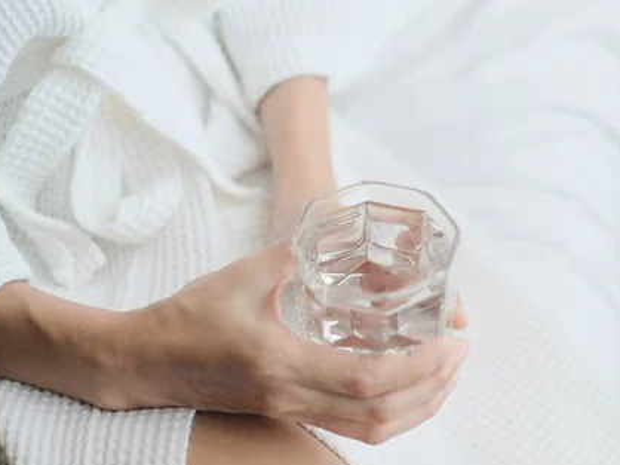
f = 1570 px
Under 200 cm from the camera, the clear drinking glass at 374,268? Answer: yep
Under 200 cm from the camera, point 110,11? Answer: yep
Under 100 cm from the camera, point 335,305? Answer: yep
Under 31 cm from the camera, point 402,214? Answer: nope
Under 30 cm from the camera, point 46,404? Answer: nope
